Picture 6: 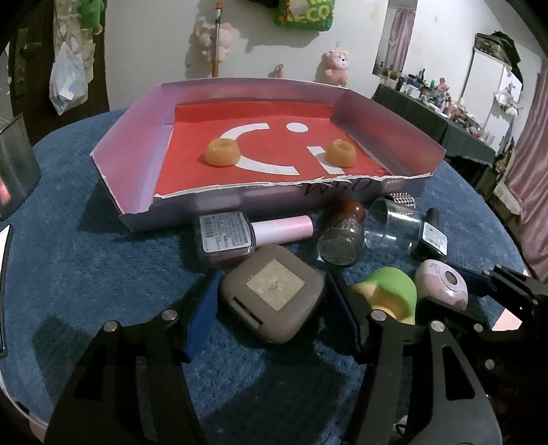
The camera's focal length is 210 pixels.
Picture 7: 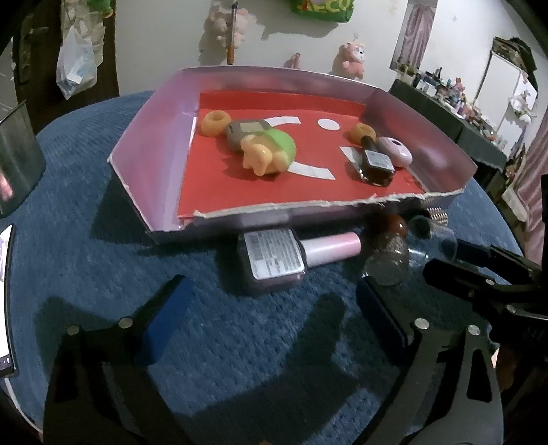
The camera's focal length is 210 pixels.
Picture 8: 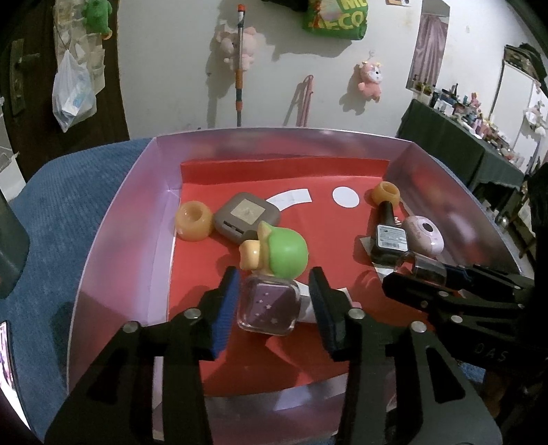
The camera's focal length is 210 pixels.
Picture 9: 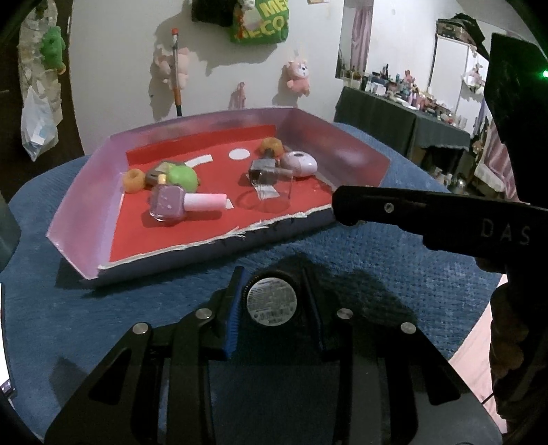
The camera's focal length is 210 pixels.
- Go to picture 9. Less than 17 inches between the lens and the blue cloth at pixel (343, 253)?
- yep
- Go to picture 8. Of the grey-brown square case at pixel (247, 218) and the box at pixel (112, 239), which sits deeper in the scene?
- the grey-brown square case
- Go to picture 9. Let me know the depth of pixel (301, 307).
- approx. 3.9 inches
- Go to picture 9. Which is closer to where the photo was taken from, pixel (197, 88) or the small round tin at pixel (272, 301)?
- the small round tin at pixel (272, 301)
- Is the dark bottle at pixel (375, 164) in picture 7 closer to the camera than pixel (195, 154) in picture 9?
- yep
